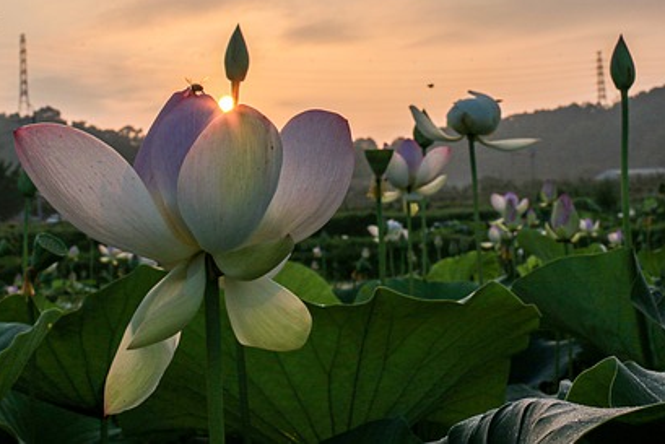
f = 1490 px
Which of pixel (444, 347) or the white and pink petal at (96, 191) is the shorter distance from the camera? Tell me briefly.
The white and pink petal at (96, 191), it seems.
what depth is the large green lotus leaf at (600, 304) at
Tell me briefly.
Close to 1.491 m.
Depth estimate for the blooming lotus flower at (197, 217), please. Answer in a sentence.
That's 0.987 m.
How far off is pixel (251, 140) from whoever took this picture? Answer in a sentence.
It's roughly 0.984 m from the lens.
